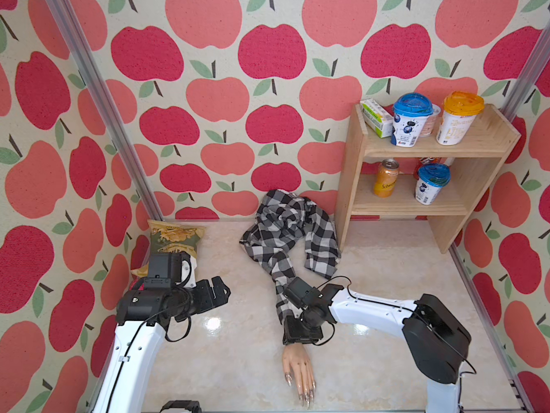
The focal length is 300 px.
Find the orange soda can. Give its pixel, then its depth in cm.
(385, 179), 94.2 cm
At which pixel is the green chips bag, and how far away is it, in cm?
(165, 237), 106.8 cm
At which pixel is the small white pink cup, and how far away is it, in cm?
(427, 128), 83.4 cm
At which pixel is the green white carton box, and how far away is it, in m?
(378, 118), 0.834 m
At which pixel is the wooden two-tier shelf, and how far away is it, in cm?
(425, 178), 91.8 cm
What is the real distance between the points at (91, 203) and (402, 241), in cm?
106.0
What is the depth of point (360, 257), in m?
1.126
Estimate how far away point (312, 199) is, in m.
1.165
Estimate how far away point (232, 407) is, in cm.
80.7
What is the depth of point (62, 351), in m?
0.741
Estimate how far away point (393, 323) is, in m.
0.530
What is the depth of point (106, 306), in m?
0.915
